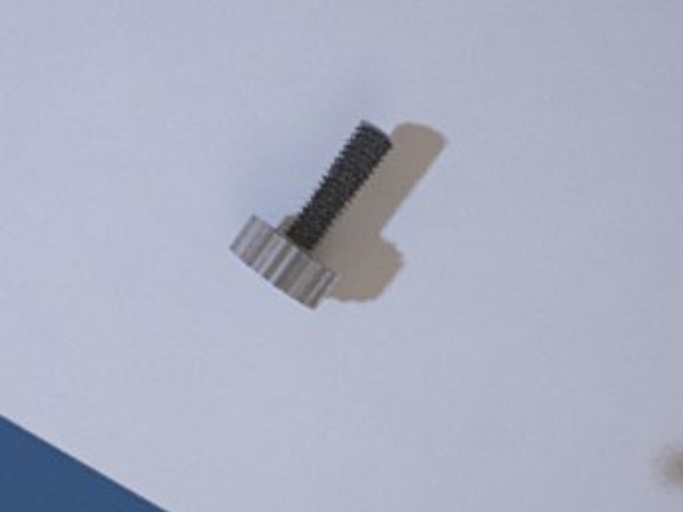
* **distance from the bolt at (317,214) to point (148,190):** 5 cm.
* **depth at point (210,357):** 21 cm.
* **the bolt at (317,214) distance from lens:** 20 cm.
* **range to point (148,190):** 21 cm.
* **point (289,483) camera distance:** 22 cm.
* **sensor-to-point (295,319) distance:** 21 cm.
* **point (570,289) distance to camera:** 22 cm.
